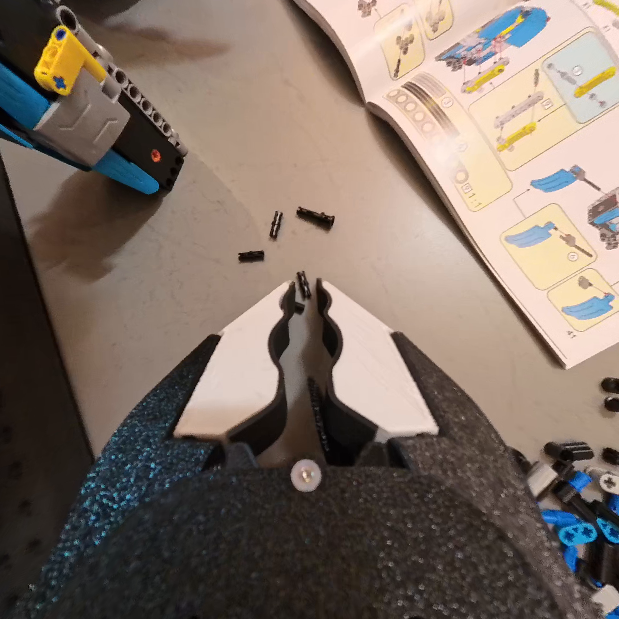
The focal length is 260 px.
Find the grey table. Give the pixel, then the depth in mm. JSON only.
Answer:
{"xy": [235, 100], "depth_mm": 179}

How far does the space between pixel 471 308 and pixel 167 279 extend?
0.611ft

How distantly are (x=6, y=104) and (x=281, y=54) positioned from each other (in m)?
0.158

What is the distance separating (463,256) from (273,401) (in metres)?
0.133

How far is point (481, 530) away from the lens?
0.145 feet

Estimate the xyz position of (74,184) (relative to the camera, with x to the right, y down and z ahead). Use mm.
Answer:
(-175, -93, 193)

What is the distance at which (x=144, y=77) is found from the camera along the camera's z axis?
19.4 cm

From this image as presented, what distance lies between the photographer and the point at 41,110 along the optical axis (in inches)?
4.21

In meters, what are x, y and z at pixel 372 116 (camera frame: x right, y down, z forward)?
(0.039, -0.121, 0.163)

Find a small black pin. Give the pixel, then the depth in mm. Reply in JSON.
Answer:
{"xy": [304, 285], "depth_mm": 155}

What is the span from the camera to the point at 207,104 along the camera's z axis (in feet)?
0.599

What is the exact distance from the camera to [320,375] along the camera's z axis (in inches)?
5.93

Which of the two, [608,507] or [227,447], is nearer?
[227,447]

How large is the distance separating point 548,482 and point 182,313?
215mm

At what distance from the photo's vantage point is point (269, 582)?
0.129 ft

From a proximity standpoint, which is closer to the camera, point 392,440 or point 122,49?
point 392,440

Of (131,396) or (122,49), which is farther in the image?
(122,49)

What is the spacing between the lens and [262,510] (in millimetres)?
47

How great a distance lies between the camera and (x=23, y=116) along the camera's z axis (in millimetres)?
104
